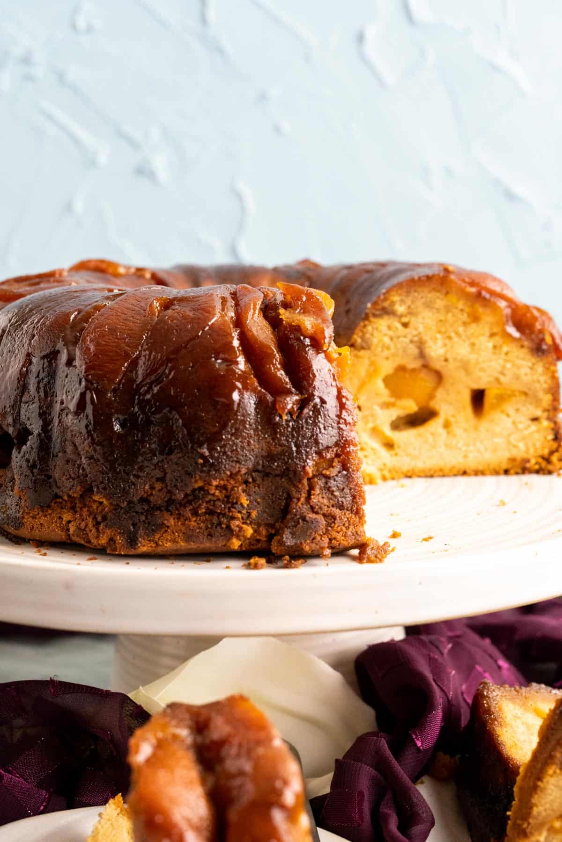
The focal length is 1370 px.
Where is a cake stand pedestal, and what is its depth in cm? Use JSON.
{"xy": [182, 648], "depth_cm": 50.4}
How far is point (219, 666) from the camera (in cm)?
46.3
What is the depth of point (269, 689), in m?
0.46
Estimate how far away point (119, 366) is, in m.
0.40
